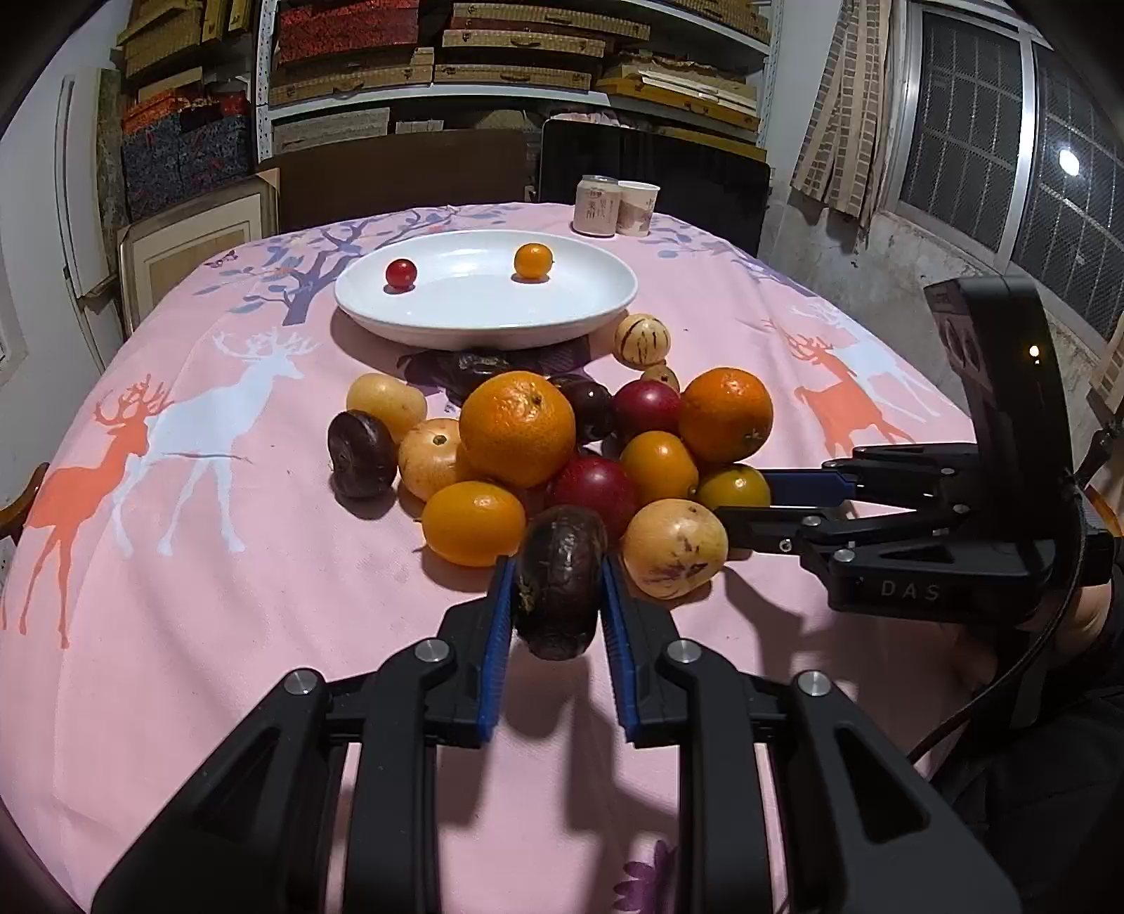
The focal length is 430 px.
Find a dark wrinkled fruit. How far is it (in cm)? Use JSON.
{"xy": [559, 581], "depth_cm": 9.5}
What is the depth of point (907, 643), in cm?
14.7
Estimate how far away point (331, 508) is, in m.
0.187
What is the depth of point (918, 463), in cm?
14.5
